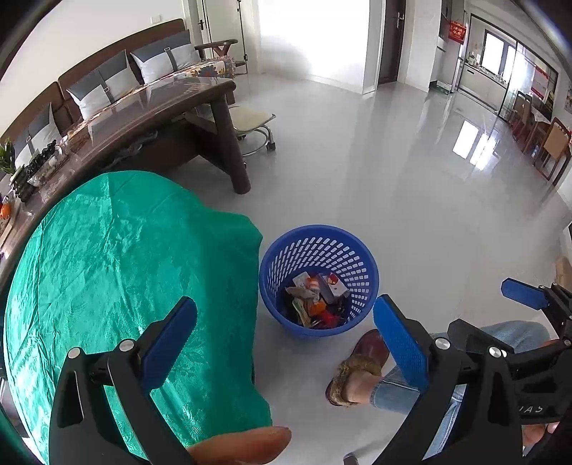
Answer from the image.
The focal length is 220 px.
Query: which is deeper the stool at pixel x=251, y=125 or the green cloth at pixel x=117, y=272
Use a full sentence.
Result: Of the two, the stool at pixel x=251, y=125 and the green cloth at pixel x=117, y=272, the farther is the stool.
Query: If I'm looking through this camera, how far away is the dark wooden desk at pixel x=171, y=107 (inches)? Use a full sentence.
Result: The camera sees the dark wooden desk at pixel x=171, y=107 at a depth of 18.7 inches.
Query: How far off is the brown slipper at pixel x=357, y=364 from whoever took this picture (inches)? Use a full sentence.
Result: Measured from the camera, the brown slipper at pixel x=357, y=364 is 18.0 inches away.
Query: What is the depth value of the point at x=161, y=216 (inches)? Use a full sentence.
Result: The z-distance from the camera to the point at x=161, y=216 is 10.6 inches.
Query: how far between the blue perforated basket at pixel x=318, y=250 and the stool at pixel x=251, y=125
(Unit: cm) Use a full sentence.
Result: The Euclidean distance from the blue perforated basket at pixel x=318, y=250 to the stool at pixel x=251, y=125 measures 66.7 centimetres.
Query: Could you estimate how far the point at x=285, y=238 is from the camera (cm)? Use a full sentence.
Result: Along the camera's viewing axis, the point at x=285, y=238 is 49.6 centimetres out.
